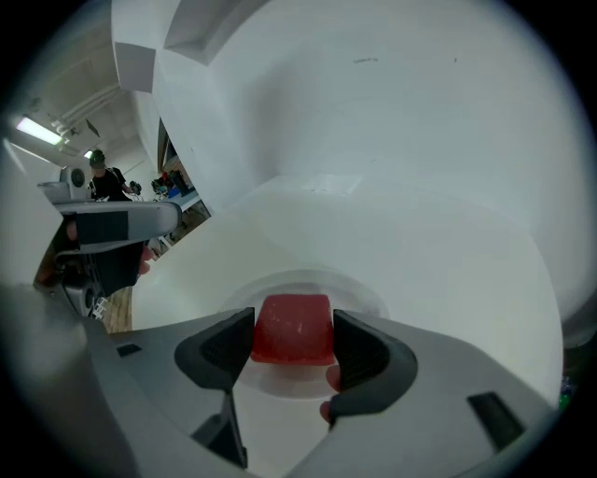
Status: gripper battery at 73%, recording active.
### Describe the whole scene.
A gripper with dark fingertips holds a red block over a pale round plate on a white surface, with white walls behind. At the left, another gripper-like device is visible, and beyond it a person in dark clothing stands in a room with bright ceiling lights.

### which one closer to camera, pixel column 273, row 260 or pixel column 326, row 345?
pixel column 326, row 345

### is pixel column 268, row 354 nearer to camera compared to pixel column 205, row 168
yes

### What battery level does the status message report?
The status message reports a gripper battery level of 73%.

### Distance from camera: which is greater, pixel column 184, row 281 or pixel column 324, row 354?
pixel column 184, row 281

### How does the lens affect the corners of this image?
The corners are dark and rounded off, as is typical of a wide fisheye lens.

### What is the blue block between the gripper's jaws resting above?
The block is red, not blue; it's above a pale round plate.

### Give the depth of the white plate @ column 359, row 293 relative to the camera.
around 5.6 in

